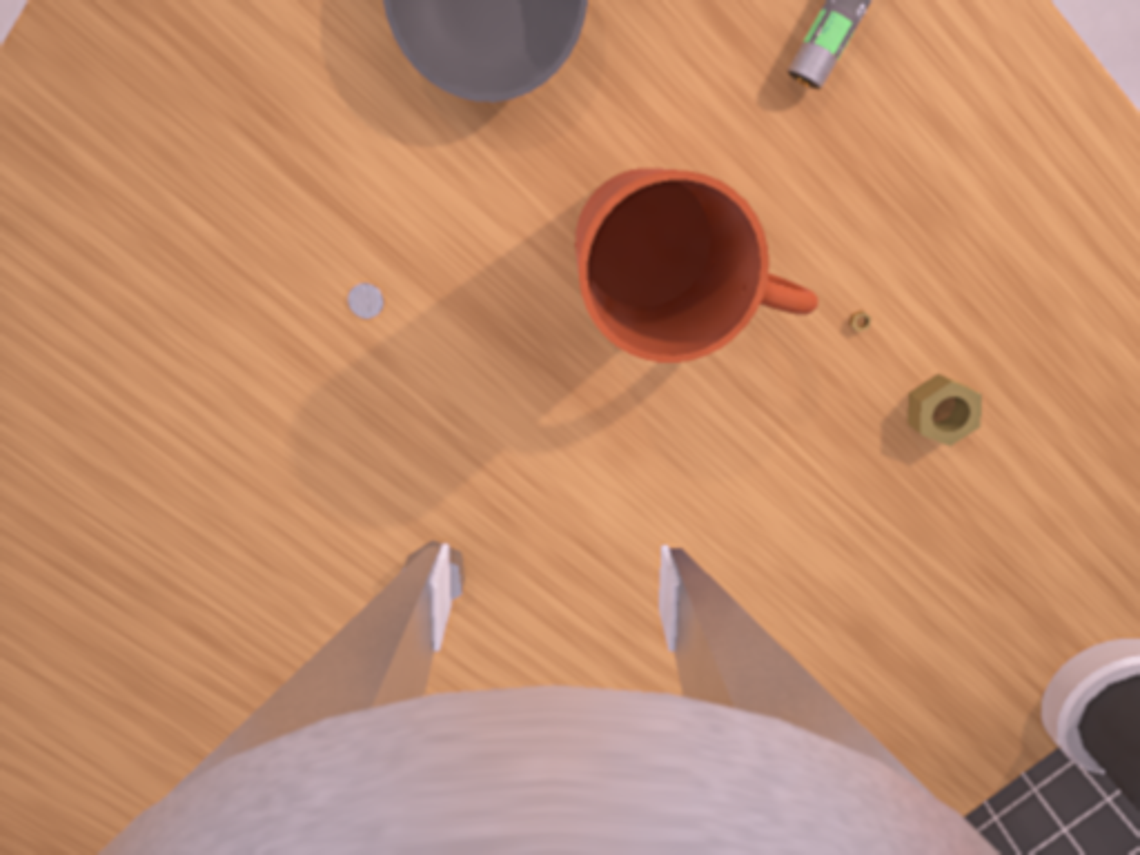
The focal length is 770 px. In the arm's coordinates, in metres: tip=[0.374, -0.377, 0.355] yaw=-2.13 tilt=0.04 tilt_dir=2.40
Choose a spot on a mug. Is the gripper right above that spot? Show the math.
Mug: at (675, 263)
Spot straight below the gripper: (561, 301)
Error right in the image ≈ 0.059 m
Error up in the image ≈ 0.020 m
Image right, in the arm's axes = (cos(yaw), sin(yaw)) = (cos(-2.13), sin(-2.13)) = (-0.531, -0.848)
Image up, in the arm's axes = (-sin(yaw), cos(yaw)) = (0.848, -0.531)
Move = error right × image right + error up × image up = 0.059 × (-0.531, -0.848) + 0.020 × (0.848, -0.531) = (-0.014, -0.061) m
Target = tip + move = (0.374, -0.377) + (-0.014, -0.061) = (0.360, -0.438) m
Length of the move = √((-0.014)² + (-0.061)²) = 0.063 m
Lined up (within 0.02 m)? 0.063 ≥ 0.02, so no
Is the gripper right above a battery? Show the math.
Battery: at (827, 41)
Spot straight below the gripper: (561, 301)
Error right in the image ≈ 0.120 m
Error up in the image ≈ 0.123 m
Image right, in the arm's axes = (cos(yaw), sin(yaw)) = (cos(-2.13), sin(-2.13)) = (-0.531, -0.848)
Image up, in the arm's axes = (-sin(yaw), cos(yaw)) = (0.848, -0.531)
Move = error right × image right + error up × image up = 0.120 × (-0.531, -0.848) + 0.123 × (0.848, -0.531) = (0.041, -0.167) m
Target = tip + move = (0.374, -0.377) + (0.041, -0.167) = (0.415, -0.544) m
Length of the move = √(0.041² + (-0.167)²) = 0.172 m
Lined up (within 0.02 m)? 0.172 ≥ 0.02, so no
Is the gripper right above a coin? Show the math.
Coin: at (366, 301)
Spot straight below the gripper: (561, 301)
Error right in the image ≈ -0.103 m
Error up in the image ≈ -0.002 m
Image right, in the arm's axes = (cos(yaw), sin(yaw)) = (cos(-2.13), sin(-2.13)) = (-0.531, -0.848)
Image up, in the arm's axes = (-sin(yaw), cos(yaw)) = (0.848, -0.531)
Move = error right × image right + error up × image up = -0.103 × (-0.531, -0.848) + (-0.002) × (0.848, -0.531) = (0.053, 0.088) m
Target = tip + move = (0.374, -0.377) + (0.053, 0.088) = (0.427, -0.289) m
Length of the move = √(0.053² + 0.088²) = 0.103 m
Lined up (within 0.02 m)? 0.103 ≥ 0.02, so no
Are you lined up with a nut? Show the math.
Nut: at (960, 415)
Spot straight below the gripper: (561, 301)
Error right in the image ≈ 0.219 m
Error up in the image ≈ -0.058 m
Image right, in the arm's axes = (cos(yaw), sin(yaw)) = (cos(-2.13), sin(-2.13)) = (-0.531, -0.848)
Image up, in the arm's axes = (-sin(yaw), cos(yaw)) = (0.848, -0.531)
Move = error right × image right + error up × image up = 0.219 × (-0.531, -0.848) + (-0.058) × (0.848, -0.531) = (-0.165, -0.155) m
Target = tip + move = (0.374, -0.377) + (-0.165, -0.155) = (0.209, -0.532) m
Length of the move = √((-0.165)² + (-0.155)²) = 0.226 m
Lined up (within 0.02 m)? 0.226 ≥ 0.02, so no
